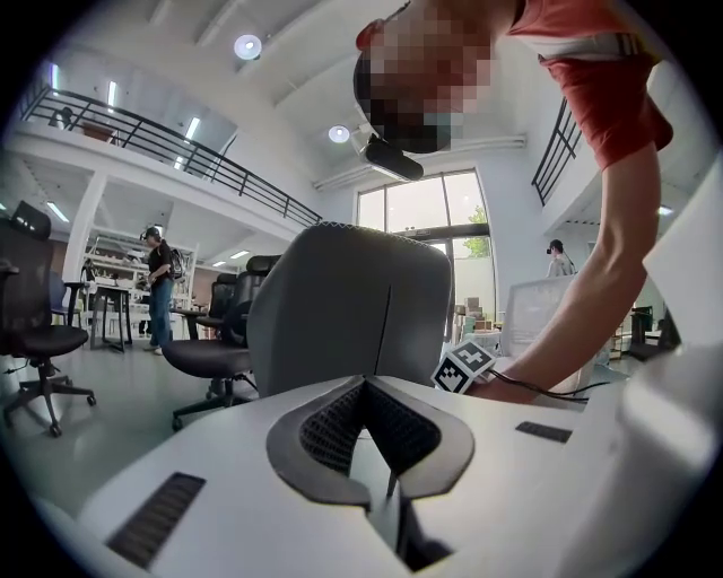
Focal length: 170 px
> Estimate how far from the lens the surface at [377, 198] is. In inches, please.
Around 200.7in.
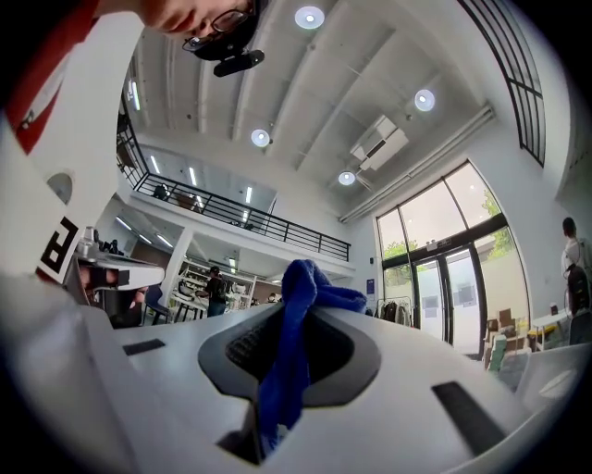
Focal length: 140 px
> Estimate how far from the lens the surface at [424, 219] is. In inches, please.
Around 130.1in.
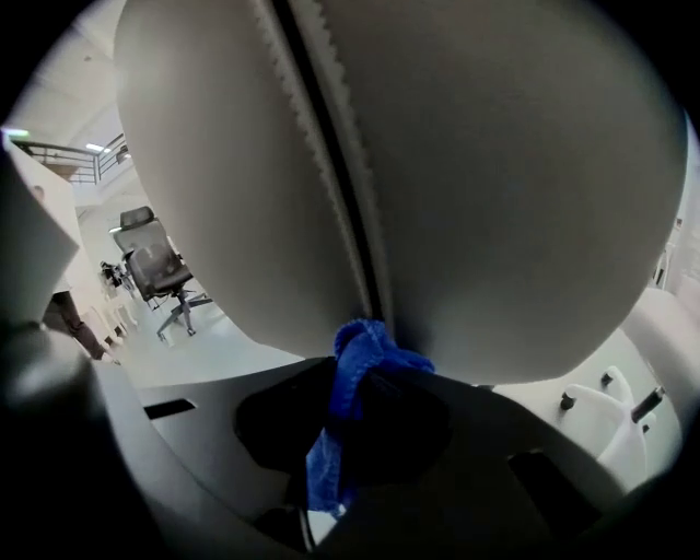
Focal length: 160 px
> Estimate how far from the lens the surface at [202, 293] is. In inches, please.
Around 55.7in.
